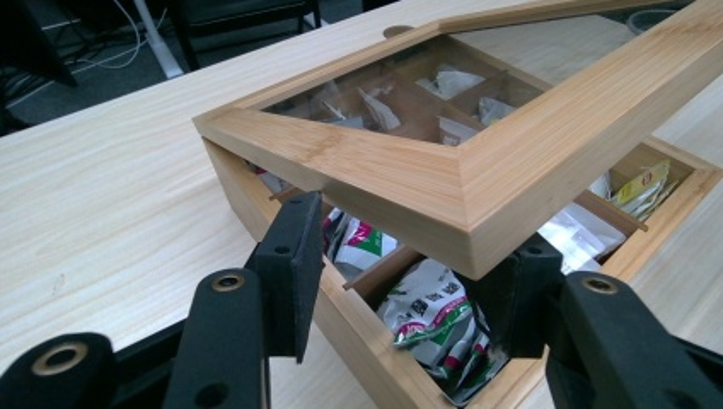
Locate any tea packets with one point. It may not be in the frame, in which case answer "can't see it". <427, 314>
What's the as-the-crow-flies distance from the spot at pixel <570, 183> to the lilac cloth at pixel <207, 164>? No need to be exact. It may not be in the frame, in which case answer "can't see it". can't see it
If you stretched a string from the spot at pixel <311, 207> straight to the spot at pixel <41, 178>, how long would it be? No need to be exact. 36 cm
